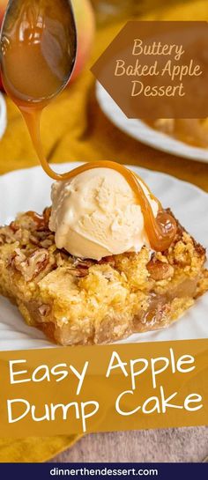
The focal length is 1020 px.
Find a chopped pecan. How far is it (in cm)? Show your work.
Location: (31, 262)
Endpoints: (16, 268), (48, 256)
Size in pixels = sqrt((48 - 16)**2 + (268 - 256)**2) = 34 px
Actual size ~ 1.7 cm
Depth = focal length * actual size / size in pixels = 1020 * 1.7 / 34 = 51.0 cm
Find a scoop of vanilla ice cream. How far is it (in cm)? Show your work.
Location: (98, 215)
Endpoints: (52, 204), (144, 225)
Size in pixels = sqrt((144 - 52)**2 + (225 - 204)**2) = 94 px
Actual size ~ 4.8 cm
Depth = focal length * actual size / size in pixels = 1020 * 4.8 / 94 = 52.1 cm
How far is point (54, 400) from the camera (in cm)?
48.0
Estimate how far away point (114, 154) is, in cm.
64.5
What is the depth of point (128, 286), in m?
0.511
